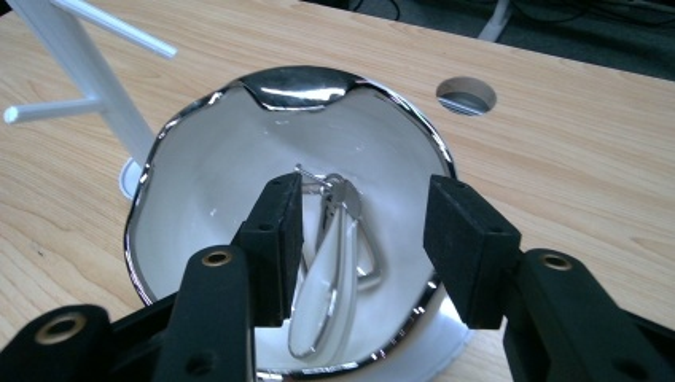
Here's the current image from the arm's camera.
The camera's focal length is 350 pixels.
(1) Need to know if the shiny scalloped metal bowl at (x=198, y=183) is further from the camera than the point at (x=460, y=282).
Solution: Yep.
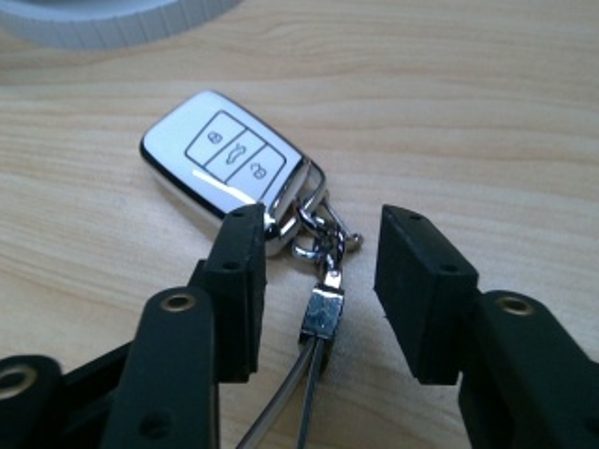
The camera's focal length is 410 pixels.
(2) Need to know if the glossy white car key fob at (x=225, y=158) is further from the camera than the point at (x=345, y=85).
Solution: Nope.
